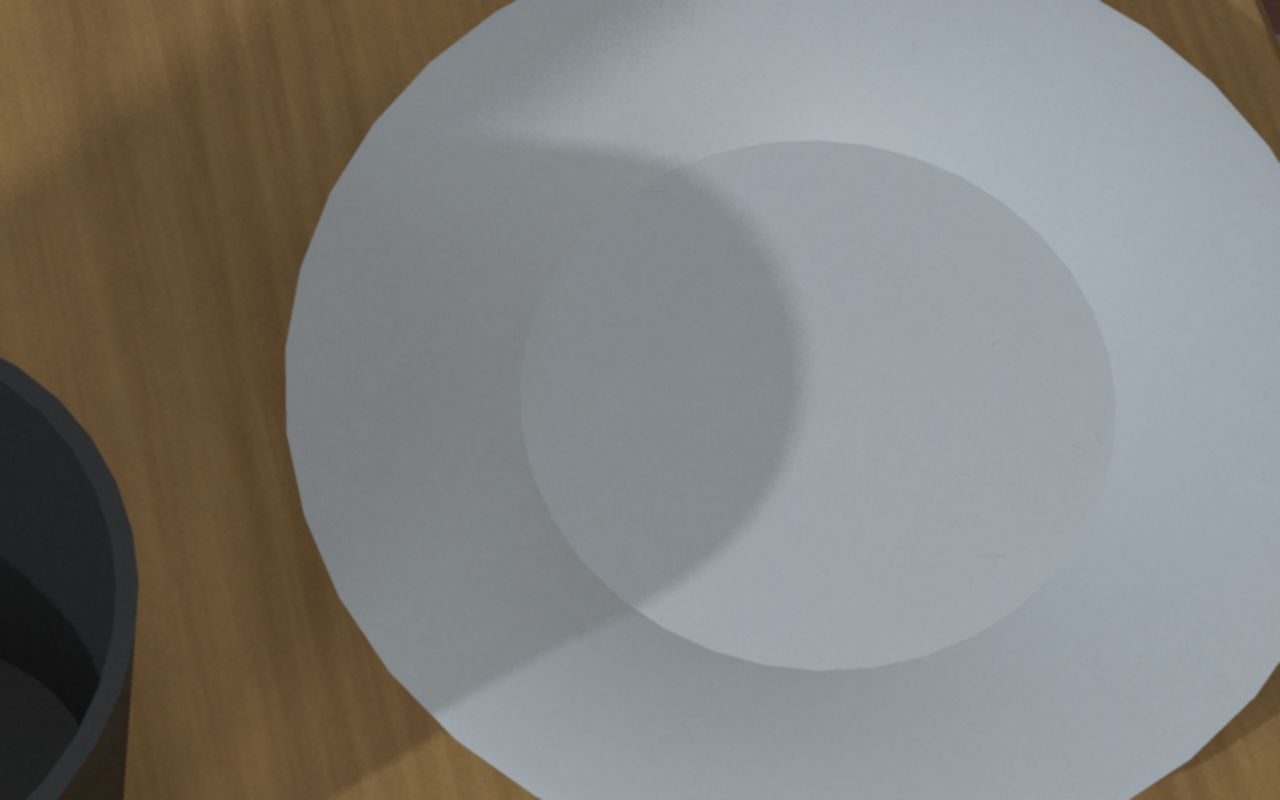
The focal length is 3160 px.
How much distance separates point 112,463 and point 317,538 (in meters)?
0.044

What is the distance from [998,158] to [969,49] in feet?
0.066

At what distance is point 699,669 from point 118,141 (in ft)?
0.468

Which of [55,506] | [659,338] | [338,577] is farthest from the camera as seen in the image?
[659,338]

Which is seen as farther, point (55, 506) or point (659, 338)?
point (659, 338)

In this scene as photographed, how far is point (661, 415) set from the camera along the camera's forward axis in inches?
20.56

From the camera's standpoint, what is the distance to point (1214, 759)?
0.500 meters

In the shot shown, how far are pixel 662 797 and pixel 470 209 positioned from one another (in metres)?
0.110

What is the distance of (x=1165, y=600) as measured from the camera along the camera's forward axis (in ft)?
1.642

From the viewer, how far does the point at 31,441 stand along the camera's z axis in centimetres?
44.1

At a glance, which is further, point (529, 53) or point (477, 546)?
point (529, 53)

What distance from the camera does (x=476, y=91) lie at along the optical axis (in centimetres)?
54.0

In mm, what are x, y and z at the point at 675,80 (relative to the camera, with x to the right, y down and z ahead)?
(6, -55, 545)

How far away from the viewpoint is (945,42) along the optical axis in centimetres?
54.8

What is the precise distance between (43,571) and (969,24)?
18.9 centimetres

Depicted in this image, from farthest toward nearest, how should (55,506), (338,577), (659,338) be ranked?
1. (659,338)
2. (338,577)
3. (55,506)

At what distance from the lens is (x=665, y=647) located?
0.502 metres

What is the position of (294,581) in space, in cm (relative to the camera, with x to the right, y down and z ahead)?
(-5.6, 2.9, 51.2)

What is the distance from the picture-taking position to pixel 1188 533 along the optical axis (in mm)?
506

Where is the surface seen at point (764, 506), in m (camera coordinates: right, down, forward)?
(0.020, 0.017, 0.515)

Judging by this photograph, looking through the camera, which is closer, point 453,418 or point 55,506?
point 55,506

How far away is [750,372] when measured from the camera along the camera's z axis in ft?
1.726

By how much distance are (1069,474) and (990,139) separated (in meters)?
0.063
